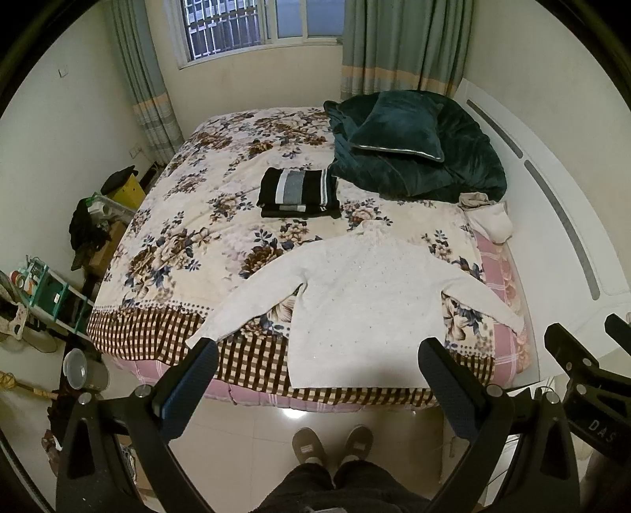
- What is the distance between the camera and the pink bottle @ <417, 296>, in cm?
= Not visible
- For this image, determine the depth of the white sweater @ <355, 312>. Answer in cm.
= 68.0
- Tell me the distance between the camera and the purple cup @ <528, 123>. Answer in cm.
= Purple cup not visible
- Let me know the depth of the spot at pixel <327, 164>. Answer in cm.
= 105.4
